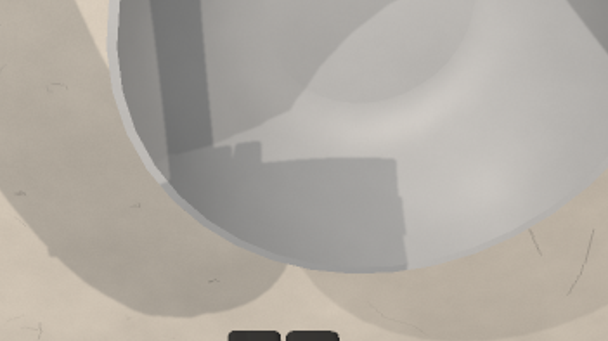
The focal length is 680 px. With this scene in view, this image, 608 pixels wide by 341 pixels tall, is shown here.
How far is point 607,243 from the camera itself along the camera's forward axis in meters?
0.311

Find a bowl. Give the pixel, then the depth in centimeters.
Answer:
(397, 33), 24.0 centimeters

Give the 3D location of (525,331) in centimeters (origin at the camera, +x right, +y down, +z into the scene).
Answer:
(10.3, 7.5, 33.9)

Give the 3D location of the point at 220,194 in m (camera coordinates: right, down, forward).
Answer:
(-0.029, 0.008, 0.235)

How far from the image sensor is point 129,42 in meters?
0.195

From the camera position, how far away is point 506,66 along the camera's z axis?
0.807 ft

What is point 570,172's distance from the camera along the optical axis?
0.238m

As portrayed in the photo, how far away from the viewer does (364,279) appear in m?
0.310

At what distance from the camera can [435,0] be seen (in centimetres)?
23.5

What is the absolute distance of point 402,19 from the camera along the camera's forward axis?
0.778ft

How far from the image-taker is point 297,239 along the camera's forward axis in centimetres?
24.6
